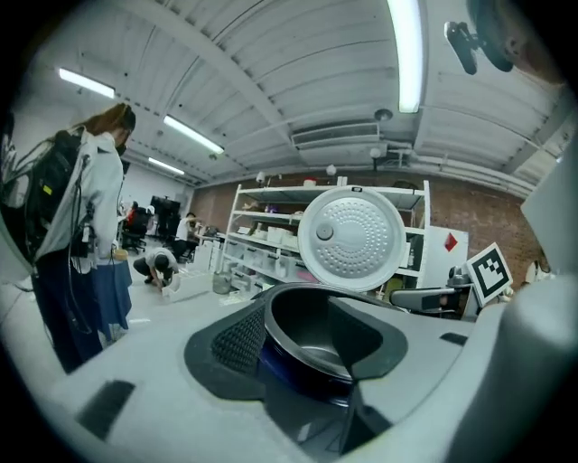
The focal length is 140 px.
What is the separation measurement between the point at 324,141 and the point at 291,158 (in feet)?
3.839

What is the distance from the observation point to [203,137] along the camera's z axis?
1782mm

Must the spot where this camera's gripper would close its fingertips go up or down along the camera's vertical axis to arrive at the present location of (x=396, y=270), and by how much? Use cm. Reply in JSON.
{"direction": "down", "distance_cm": 3.7}

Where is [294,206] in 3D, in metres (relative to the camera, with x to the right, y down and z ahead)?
(0.012, -0.461, 2.532)

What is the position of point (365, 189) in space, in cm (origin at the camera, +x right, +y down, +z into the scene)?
(18.3, -10.8, 32.2)

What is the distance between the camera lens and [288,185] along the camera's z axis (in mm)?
2588

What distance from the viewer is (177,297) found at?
4.523ft

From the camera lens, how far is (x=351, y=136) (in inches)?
59.60

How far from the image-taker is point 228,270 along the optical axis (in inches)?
101.08

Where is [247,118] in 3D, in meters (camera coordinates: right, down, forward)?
(-0.745, -1.822, 1.763)

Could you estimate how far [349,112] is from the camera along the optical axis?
139.5 cm

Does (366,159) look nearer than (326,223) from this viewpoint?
No

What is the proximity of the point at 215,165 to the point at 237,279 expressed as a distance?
3.451 meters

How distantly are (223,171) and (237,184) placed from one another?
0.955m

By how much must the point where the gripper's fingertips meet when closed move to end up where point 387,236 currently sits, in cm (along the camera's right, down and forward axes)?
(22.0, -4.1, 18.5)

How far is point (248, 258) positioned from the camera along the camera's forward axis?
2033 millimetres

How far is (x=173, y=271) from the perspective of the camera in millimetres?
1460

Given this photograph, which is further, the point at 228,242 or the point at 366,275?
the point at 228,242

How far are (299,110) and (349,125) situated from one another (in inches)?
28.90

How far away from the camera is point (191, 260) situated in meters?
2.611

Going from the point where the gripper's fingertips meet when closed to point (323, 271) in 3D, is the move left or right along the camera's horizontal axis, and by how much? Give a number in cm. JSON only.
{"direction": "right", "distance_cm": 6.4}

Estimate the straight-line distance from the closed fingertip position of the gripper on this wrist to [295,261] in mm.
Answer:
1525

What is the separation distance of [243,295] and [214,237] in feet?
5.789

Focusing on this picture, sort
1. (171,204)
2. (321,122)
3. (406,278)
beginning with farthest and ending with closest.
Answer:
(171,204), (321,122), (406,278)

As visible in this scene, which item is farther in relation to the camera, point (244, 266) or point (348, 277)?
point (244, 266)

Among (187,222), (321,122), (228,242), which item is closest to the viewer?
(321,122)

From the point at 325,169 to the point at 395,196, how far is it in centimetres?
136.1
